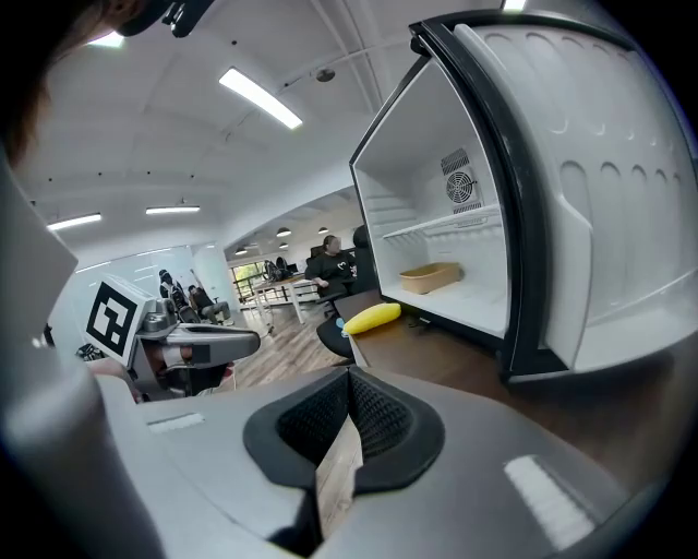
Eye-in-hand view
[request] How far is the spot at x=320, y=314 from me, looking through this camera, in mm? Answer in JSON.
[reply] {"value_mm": 2893}
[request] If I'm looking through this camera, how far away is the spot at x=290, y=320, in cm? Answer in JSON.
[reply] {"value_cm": 299.5}
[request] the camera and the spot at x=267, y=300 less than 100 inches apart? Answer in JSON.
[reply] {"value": false}
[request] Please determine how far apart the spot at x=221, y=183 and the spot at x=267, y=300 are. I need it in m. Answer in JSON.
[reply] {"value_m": 3.262}
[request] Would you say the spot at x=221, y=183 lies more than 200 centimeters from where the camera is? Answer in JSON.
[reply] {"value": true}
